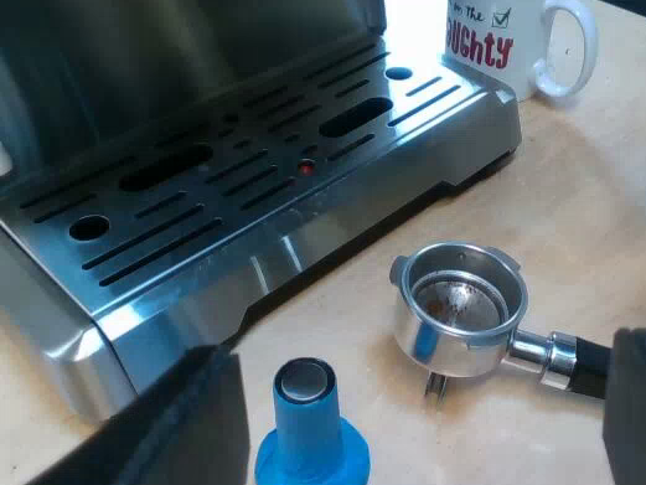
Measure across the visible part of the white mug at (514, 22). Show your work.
True span ~ 10.9 cm
Endpoints: (447, 17), (595, 28)
Apparent span = sqrt((595 - 447)**2 + (28 - 17)**2) = 148 px
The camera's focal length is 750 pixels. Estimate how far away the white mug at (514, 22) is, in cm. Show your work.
Distance = focal length * true span / apparent span = 750 * 10.9 / 148 = 55.2 cm
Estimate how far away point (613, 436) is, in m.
0.119
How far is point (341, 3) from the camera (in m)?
0.518
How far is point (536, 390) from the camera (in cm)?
38.2
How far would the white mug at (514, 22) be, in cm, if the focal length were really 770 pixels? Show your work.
Distance = focal length * true span / apparent span = 770 * 10.9 / 148 = 56.7 cm
